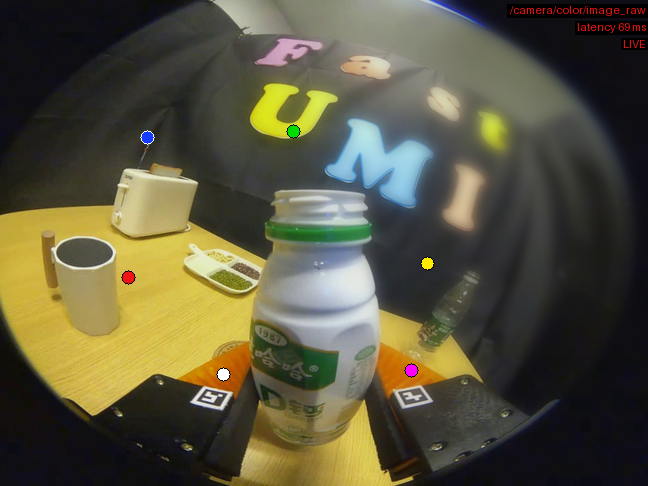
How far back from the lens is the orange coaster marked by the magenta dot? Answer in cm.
The orange coaster marked by the magenta dot sits about 9.1 centimeters away.
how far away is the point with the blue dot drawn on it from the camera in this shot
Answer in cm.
79.0 centimeters from the camera.
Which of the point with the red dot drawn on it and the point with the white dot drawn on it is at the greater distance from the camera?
The point with the red dot drawn on it is the more distant one.
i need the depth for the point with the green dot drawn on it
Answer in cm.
I'd say 76.9 centimeters.
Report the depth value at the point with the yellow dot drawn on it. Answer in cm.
Roughly 76.8 centimeters.
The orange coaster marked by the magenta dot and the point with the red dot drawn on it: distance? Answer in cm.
~44.7 centimeters
